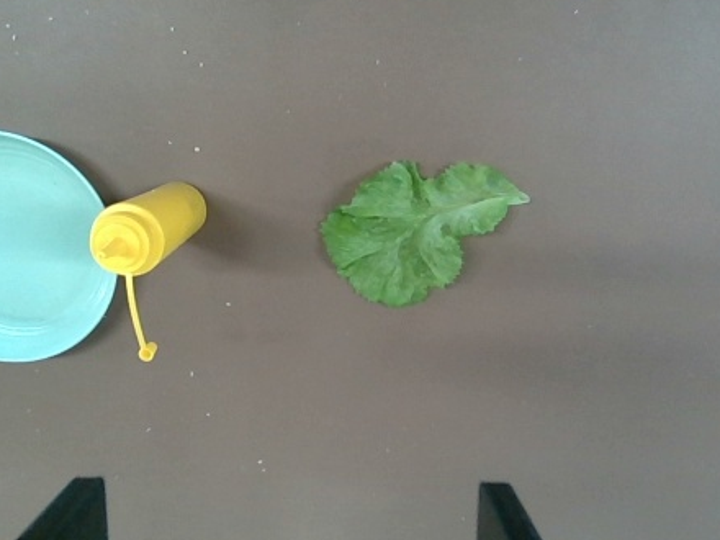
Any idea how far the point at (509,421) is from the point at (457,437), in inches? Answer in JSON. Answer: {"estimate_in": 2.0}
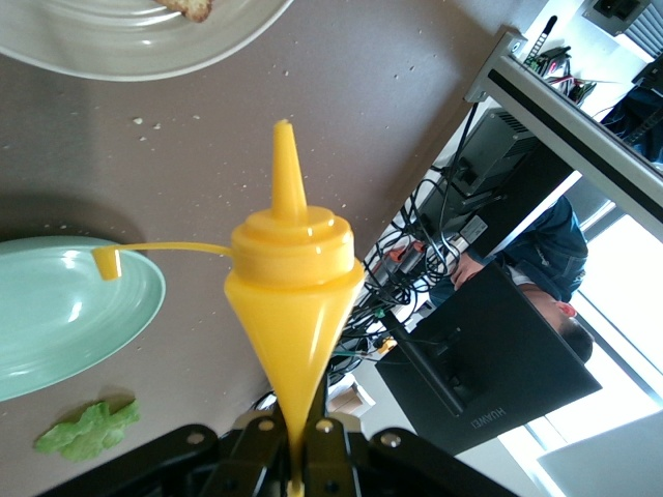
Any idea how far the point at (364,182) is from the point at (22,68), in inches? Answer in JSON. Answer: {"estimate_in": 14.0}
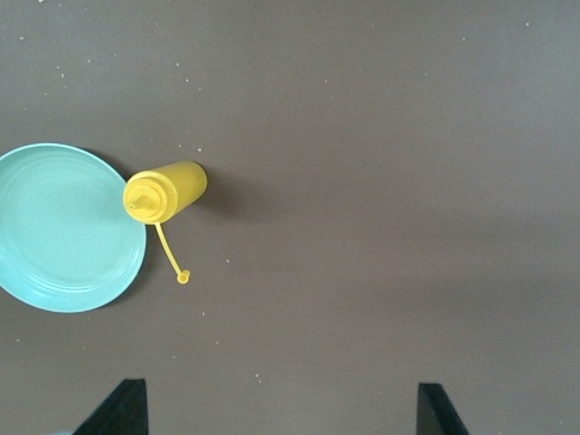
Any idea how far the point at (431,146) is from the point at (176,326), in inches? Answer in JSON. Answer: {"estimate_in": 15.0}
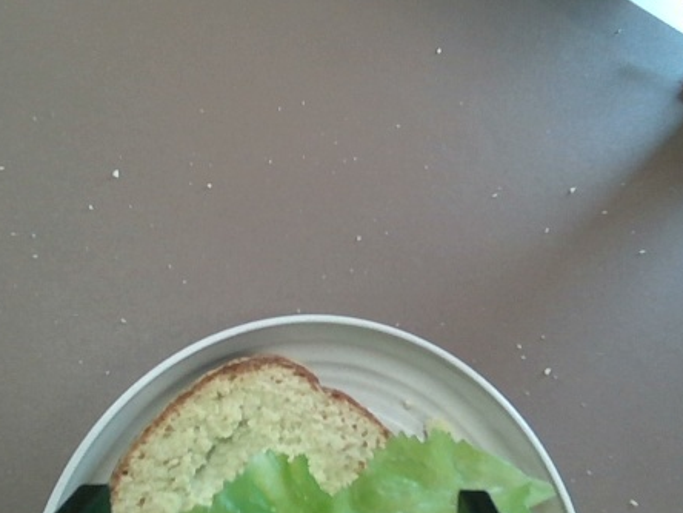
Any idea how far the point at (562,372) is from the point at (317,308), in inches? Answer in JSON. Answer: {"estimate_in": 4.8}
